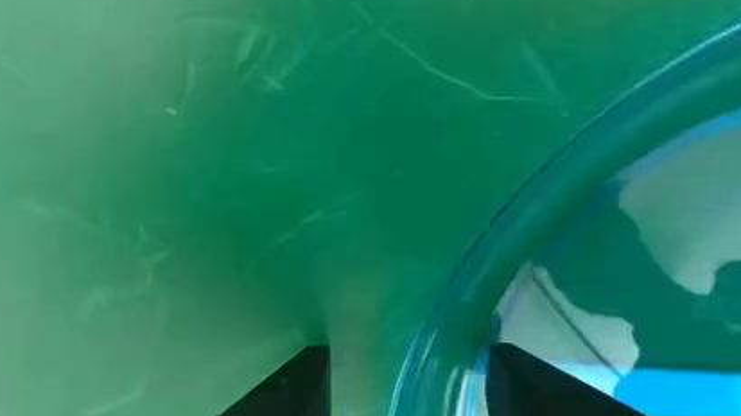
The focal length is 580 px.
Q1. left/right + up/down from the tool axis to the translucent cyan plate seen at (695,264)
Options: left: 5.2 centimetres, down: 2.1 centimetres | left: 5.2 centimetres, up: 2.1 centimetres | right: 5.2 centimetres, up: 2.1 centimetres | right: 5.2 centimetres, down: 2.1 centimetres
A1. right: 5.2 centimetres, up: 2.1 centimetres

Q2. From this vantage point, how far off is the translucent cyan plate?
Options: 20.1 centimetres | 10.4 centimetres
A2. 10.4 centimetres

